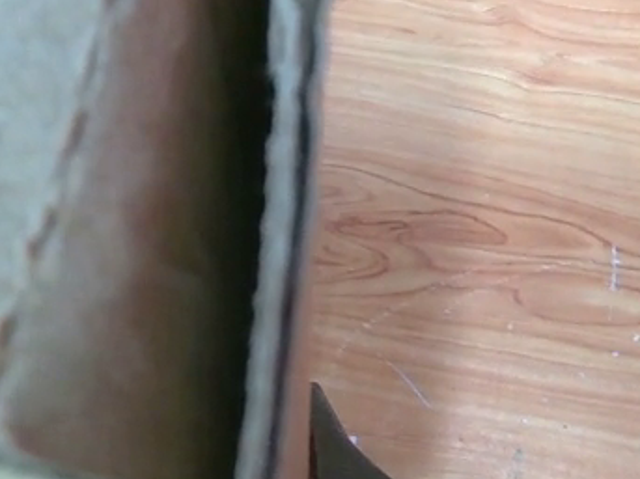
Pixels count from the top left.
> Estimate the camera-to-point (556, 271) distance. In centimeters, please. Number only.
22.8
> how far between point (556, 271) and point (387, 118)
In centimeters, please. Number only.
7.4
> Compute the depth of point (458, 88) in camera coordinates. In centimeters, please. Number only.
24.5
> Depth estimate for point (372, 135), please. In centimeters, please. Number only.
24.6
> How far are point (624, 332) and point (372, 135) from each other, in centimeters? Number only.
10.1
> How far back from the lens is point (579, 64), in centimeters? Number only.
24.1
